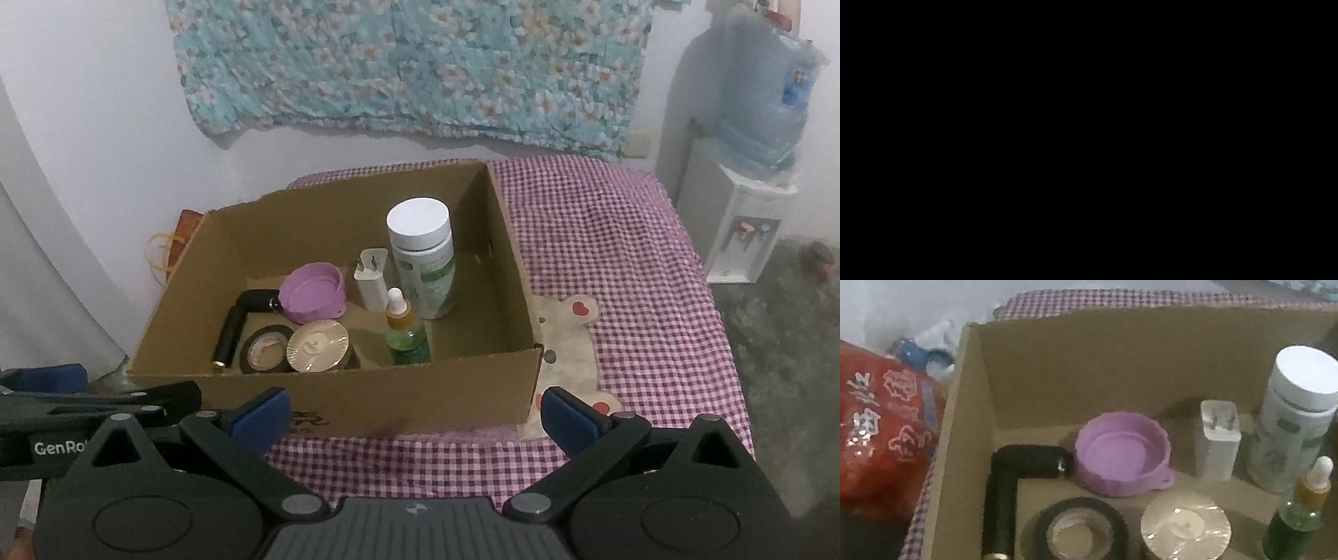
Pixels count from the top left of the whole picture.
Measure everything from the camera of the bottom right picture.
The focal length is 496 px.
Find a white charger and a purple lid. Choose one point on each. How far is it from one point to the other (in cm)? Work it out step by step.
White charger: at (1217, 449), depth ≈ 33.9 cm
Purple lid: at (1122, 453), depth ≈ 37.1 cm
Difference across the image ≈ 6.5 cm
Depth difference = 37.1 - 33.9 = 3.2 cm
Total distance = √(difference across the image² + depth difference²) = √(6.5² + 3.2²) = 7.2 cm
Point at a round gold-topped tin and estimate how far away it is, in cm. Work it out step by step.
Position in the image: (1185, 534)
Edges: (1140, 532), (1231, 532)
Size in the image = 1231 - 1140 = 91 px
True size ≈ 5.7 cm
Depth = focal length × true size / size in the image = 496 × 5.7 / 91 = 31.1 cm
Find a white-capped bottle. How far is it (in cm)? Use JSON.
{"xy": [1295, 423], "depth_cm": 29.9}
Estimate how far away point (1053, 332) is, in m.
0.336
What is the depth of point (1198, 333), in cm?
34.3
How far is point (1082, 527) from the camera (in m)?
0.342
